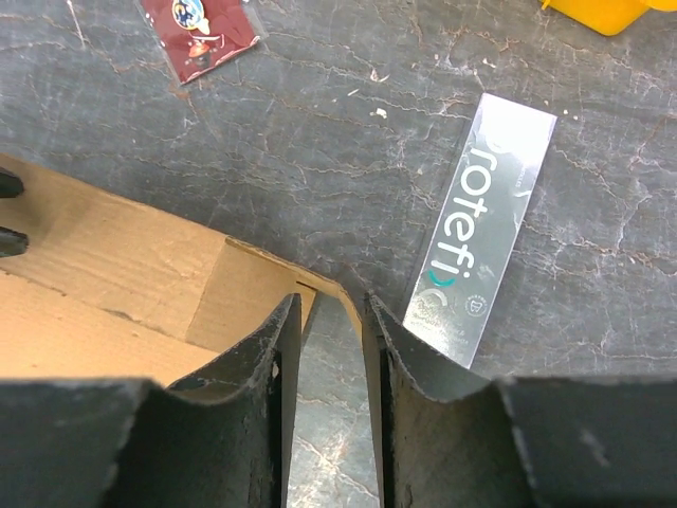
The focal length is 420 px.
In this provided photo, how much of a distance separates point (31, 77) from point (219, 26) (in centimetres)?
13.9

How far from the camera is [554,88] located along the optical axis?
0.26 metres

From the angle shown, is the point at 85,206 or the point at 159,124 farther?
the point at 159,124

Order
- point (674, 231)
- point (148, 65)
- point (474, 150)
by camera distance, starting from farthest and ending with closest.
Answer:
point (148, 65) → point (674, 231) → point (474, 150)

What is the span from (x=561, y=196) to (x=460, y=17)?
13.4 cm

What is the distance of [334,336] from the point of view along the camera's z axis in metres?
0.27

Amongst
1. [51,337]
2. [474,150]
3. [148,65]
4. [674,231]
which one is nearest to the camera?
[51,337]

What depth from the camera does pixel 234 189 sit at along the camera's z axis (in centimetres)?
27.3

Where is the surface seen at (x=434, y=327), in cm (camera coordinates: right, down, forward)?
(5.3, 3.9, 22.4)

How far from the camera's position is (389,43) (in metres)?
0.27

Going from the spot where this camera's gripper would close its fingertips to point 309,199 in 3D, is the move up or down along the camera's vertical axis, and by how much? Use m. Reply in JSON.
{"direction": "up", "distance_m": 0.054}

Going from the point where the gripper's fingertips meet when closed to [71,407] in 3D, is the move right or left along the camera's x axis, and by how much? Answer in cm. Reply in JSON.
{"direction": "left", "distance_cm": 1.9}

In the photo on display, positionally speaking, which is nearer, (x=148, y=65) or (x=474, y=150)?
(x=474, y=150)

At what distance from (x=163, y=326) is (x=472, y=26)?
10.20 inches

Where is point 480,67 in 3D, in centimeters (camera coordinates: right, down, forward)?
(9.4, -12.2, 26.7)

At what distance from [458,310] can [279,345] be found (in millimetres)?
145

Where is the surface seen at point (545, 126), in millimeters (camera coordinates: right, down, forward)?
(114, -70, 225)

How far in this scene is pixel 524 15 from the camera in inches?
10.48

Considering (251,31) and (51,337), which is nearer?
(51,337)

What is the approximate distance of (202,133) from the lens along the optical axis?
27.6 centimetres

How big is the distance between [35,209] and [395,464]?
19.0cm

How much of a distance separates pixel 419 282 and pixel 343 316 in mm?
62

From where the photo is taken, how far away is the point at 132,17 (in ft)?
0.93

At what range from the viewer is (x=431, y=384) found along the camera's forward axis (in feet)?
0.24

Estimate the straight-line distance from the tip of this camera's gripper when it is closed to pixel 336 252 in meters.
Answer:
0.12

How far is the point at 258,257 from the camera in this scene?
0.612 feet

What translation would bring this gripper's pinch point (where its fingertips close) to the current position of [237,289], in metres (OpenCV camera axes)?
(-0.041, -0.003, 0.033)
